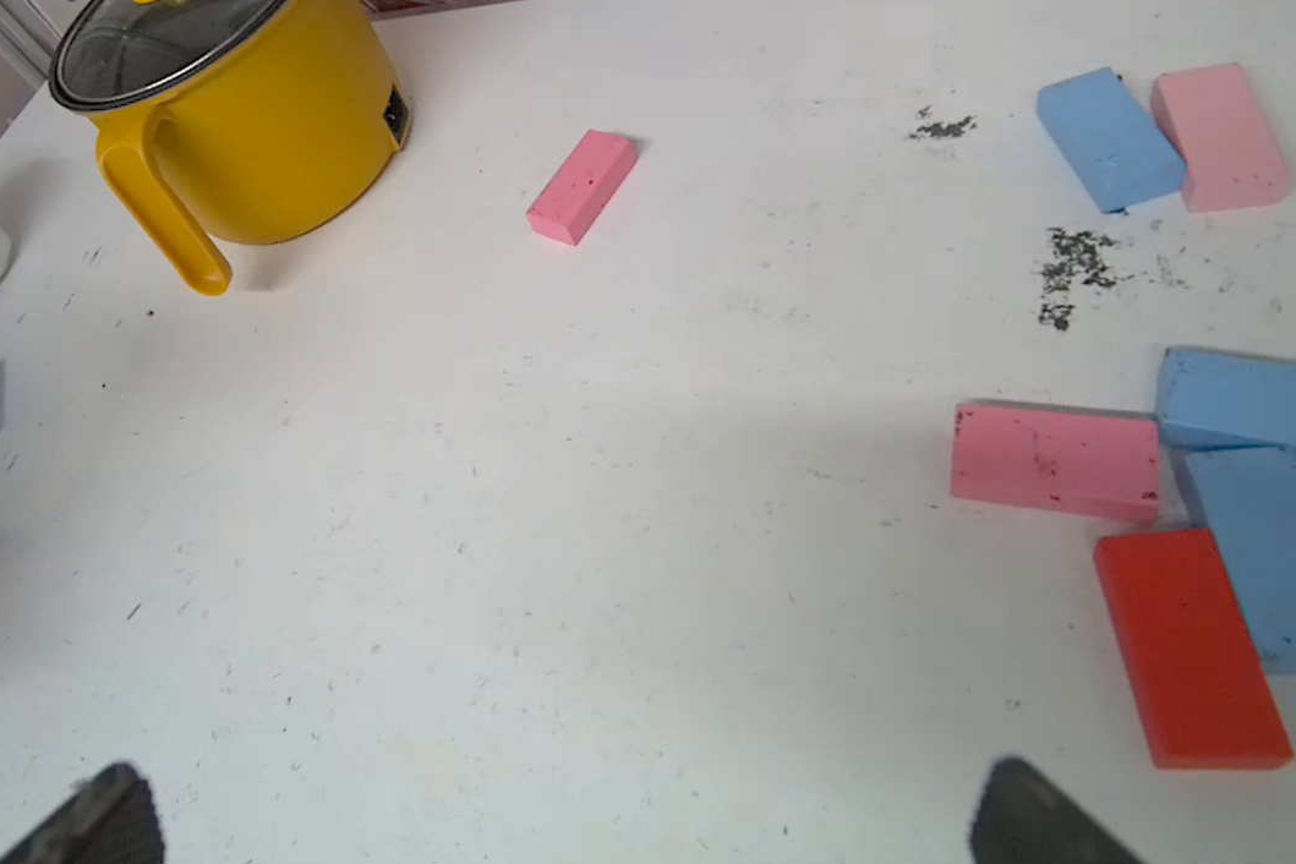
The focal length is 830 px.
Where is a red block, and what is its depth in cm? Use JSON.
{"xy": [1203, 696], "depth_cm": 23.0}
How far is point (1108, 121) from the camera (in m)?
0.341
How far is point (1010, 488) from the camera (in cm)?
27.9
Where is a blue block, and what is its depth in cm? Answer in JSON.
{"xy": [1228, 400], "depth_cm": 26.8}
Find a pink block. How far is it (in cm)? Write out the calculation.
Position in the image: (1203, 105)
Opposite edges: (1194, 69), (1245, 207)
Span in pixels = sqrt((1245 - 1194)^2 + (207 - 69)^2) = 147 px
Real span: about 6.0 cm
Distance from the camera = focal length * real span / span in pixels = 830 * 6.0 / 147 = 33.9 cm
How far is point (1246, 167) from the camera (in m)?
0.310
